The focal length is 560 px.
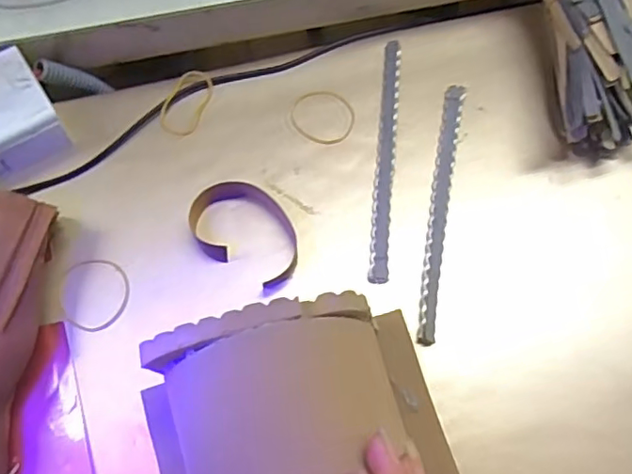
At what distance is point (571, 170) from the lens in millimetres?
405

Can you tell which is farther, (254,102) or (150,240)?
(254,102)

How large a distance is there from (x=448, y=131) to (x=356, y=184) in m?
0.079

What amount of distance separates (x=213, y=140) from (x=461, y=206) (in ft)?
0.599

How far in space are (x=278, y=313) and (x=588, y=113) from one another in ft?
0.827

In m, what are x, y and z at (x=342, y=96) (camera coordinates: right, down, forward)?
(0.020, -0.106, 0.422)

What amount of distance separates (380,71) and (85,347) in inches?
11.28

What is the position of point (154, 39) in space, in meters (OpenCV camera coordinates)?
(-0.121, -0.149, 0.420)

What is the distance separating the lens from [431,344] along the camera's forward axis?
0.352m

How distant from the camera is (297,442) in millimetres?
232

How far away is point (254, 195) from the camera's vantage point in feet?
1.244

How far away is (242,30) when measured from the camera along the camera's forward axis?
0.435 m

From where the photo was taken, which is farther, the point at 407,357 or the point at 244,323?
the point at 407,357

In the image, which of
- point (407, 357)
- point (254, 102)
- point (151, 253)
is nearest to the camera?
point (407, 357)

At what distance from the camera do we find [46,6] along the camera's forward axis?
416mm

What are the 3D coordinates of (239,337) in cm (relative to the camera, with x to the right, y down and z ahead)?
(-3.3, 4.3, 24.1)

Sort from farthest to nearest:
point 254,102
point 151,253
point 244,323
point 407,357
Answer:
1. point 254,102
2. point 151,253
3. point 407,357
4. point 244,323

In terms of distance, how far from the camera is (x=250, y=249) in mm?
375

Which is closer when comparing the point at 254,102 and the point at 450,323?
the point at 450,323

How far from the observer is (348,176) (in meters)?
0.396

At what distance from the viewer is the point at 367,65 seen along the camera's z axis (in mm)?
431

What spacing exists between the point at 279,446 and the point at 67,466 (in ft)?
0.545

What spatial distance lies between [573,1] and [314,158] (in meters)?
0.207
